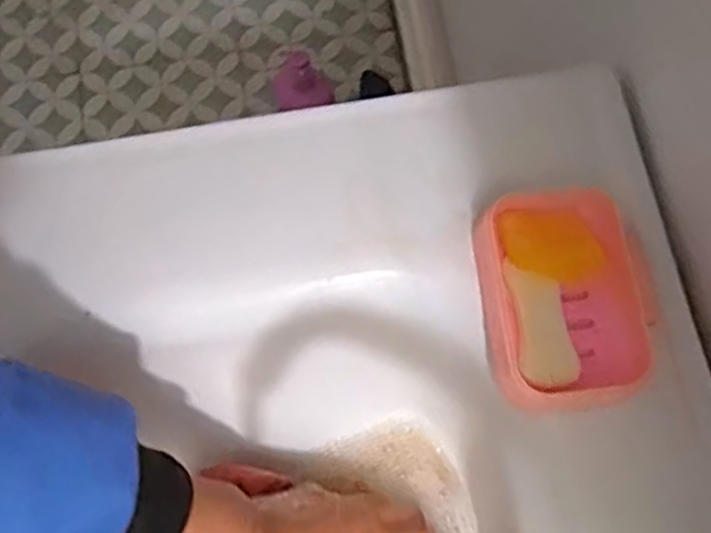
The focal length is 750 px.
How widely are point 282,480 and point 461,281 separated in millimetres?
172

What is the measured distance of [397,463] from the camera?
0.52 metres

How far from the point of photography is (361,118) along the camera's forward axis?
0.49 meters

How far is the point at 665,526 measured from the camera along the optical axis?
17.89 inches

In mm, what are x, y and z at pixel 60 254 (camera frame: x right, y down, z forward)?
(-184, -8, 464)

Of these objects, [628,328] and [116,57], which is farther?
[116,57]

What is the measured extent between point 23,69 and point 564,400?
1.26m

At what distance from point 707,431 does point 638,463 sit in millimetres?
44

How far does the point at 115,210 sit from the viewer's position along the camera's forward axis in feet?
1.55

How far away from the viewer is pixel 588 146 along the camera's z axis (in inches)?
18.84

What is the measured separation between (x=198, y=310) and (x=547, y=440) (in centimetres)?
23.4

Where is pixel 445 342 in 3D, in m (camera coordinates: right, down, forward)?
(0.056, 0.047, 0.474)

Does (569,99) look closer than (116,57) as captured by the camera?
Yes

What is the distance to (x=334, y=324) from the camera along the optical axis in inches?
18.55

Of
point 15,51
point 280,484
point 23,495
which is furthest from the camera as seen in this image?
point 15,51

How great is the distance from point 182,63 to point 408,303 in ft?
3.48

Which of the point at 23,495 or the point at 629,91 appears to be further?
the point at 629,91

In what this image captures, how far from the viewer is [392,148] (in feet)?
1.57

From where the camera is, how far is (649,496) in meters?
0.46

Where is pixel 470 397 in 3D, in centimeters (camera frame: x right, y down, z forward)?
(7.3, 8.3, 48.3)

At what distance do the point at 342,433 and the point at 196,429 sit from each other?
10.1 centimetres

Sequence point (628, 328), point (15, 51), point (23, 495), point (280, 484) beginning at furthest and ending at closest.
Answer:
1. point (15, 51)
2. point (280, 484)
3. point (628, 328)
4. point (23, 495)

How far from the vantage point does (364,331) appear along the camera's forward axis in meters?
0.47
